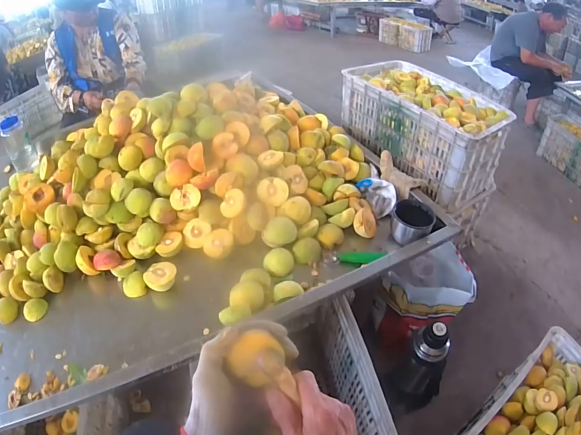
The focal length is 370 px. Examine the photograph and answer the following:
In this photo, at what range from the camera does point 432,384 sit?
80.4 centimetres

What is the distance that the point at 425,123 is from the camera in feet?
3.46

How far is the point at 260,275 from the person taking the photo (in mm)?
691

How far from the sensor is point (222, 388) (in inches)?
13.33

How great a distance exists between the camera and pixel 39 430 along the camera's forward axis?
2.362ft

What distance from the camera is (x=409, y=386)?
82.6cm

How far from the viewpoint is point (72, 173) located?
754 mm

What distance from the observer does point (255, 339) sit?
1.192 feet

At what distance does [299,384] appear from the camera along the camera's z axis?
35.2 cm

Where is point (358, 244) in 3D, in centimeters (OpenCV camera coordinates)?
(14.7, 5.7, 79.4)

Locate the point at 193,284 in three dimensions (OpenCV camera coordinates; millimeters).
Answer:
(-190, 130, 700)

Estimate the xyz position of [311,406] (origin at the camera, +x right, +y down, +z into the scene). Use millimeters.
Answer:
(24, 186, 333)
